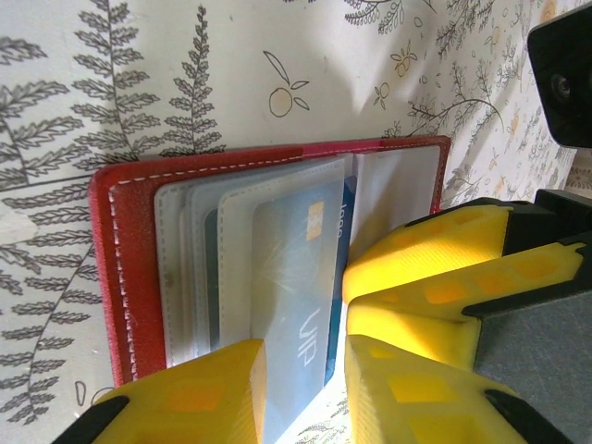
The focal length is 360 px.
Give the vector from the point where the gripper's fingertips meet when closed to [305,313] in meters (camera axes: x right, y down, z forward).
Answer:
(0.000, -0.003, 0.032)

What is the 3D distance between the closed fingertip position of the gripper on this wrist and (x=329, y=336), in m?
0.053

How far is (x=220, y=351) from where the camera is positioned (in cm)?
8.2

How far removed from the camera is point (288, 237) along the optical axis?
0.107 metres

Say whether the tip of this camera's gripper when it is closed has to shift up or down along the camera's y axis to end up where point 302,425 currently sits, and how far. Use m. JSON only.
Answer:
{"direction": "down", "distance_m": 0.058}

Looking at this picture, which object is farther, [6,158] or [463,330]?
[463,330]

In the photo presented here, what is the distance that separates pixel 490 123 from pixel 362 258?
0.505ft

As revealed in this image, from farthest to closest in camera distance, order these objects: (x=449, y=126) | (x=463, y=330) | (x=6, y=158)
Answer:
1. (x=449, y=126)
2. (x=463, y=330)
3. (x=6, y=158)

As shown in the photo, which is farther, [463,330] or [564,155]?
[564,155]

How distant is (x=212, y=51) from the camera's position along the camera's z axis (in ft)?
0.265

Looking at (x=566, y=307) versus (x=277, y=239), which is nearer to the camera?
(x=566, y=307)

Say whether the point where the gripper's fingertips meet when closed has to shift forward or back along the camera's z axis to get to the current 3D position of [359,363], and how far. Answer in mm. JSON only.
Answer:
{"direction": "back", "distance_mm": 19}

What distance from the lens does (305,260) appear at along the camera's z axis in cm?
11.7

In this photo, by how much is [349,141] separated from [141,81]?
0.239 feet

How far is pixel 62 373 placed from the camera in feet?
0.254

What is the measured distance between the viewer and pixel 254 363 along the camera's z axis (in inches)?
3.06

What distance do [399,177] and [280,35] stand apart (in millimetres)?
80

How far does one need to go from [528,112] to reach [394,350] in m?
0.284

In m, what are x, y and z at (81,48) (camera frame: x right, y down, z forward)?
(-0.039, -0.031, 0.063)

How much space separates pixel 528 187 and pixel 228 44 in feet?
1.229

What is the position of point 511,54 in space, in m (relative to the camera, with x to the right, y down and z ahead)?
(0.131, -0.104, 0.220)

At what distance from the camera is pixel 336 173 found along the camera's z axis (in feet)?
0.388

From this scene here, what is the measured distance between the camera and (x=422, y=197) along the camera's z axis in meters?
0.174

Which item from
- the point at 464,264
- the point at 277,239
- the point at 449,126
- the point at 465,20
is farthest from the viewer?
the point at 449,126

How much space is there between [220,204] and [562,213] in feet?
0.395

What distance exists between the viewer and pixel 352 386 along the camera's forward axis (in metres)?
0.083

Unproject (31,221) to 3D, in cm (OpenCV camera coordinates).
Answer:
(-4.9, 0.0, 6.5)
